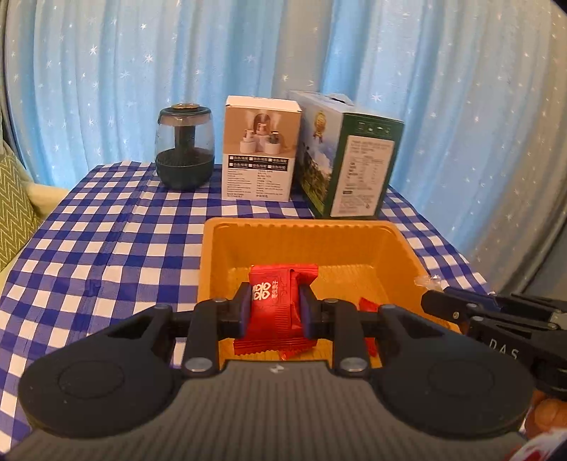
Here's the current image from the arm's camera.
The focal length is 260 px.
the spot at pixel (294,310) distance to camera:
5 inches
the spot at pixel (123,314) depth estimate:
11 inches
Distance (the spot at pixel (294,310), the spot at pixel (414,170)):
32 inches
closer: the spot at pixel (164,61) or the spot at pixel (151,279):
the spot at pixel (151,279)
the spot at pixel (441,143) depth (from camera):
27 inches
the spot at pixel (414,170) z-depth:
30 inches
d(the spot at pixel (164,61), the spot at pixel (123,314)):
27 inches
the spot at pixel (315,252) → the spot at pixel (441,143) length:
25 inches
